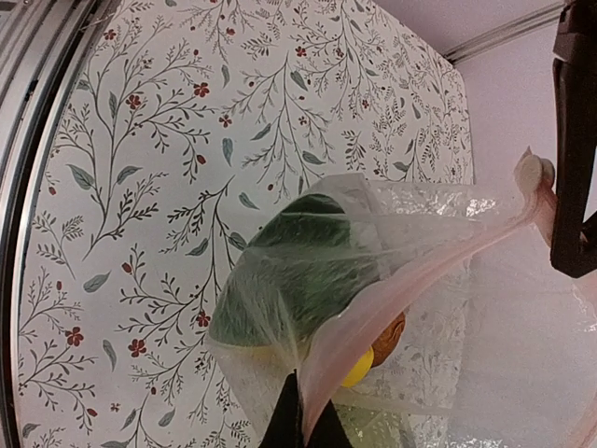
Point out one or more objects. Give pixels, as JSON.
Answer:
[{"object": "strip", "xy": [448, 252]}]

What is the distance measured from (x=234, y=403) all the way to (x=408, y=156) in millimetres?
441

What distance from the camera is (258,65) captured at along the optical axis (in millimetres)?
363

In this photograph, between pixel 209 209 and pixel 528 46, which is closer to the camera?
pixel 209 209

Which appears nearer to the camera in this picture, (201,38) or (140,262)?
(140,262)

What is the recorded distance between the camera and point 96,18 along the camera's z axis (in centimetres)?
25.8

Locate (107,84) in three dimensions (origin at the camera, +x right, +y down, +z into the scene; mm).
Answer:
(-198, -141, 265)

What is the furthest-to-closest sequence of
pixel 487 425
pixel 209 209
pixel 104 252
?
1. pixel 487 425
2. pixel 209 209
3. pixel 104 252

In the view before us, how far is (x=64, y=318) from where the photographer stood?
0.744 ft

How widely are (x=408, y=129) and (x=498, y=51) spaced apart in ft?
1.266

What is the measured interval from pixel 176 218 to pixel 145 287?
0.243 ft

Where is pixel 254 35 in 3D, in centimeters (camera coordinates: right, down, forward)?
(-6.0, -24.4, 36.4)

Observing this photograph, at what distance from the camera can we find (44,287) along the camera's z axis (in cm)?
21.9

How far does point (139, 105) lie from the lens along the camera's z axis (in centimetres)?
28.2

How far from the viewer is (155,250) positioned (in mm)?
282

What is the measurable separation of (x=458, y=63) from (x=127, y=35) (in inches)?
29.62

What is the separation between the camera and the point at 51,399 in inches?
8.06

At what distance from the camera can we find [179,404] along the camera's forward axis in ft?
0.897
